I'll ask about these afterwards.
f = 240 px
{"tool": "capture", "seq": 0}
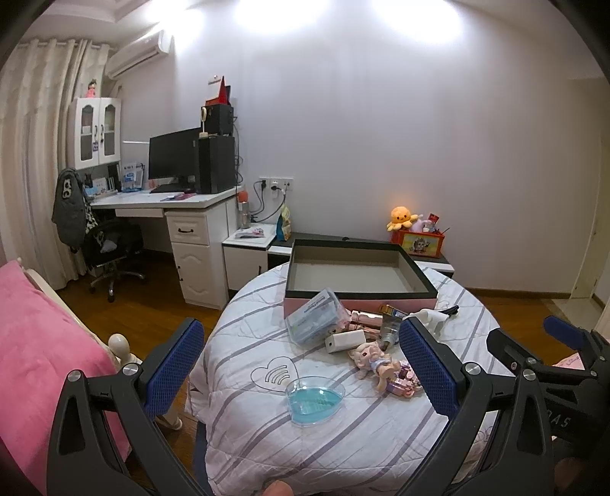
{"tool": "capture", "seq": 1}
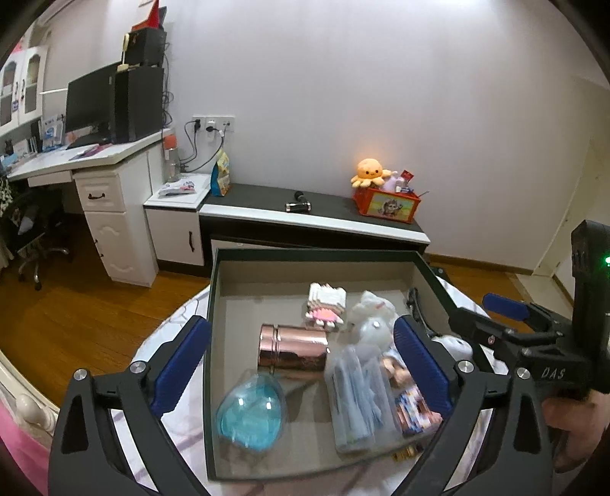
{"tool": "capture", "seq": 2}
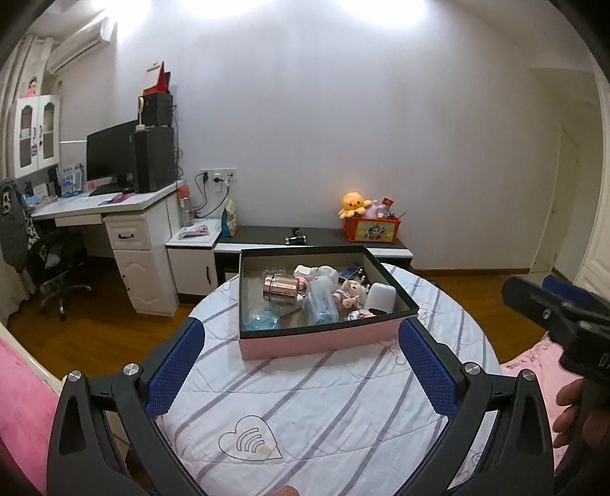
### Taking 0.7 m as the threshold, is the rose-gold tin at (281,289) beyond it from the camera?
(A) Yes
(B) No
B

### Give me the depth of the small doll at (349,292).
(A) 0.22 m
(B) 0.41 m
B

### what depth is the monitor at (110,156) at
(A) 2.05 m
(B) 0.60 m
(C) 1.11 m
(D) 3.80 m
C

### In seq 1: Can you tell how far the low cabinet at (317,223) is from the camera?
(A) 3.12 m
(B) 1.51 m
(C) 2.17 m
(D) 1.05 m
D

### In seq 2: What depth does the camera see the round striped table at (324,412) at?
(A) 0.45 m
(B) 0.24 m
B

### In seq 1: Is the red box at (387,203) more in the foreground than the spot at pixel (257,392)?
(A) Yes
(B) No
B

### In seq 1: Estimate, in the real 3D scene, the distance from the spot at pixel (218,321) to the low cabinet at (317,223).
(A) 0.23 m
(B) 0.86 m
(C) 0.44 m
B

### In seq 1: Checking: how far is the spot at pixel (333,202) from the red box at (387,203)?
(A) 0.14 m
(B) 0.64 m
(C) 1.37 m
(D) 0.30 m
D

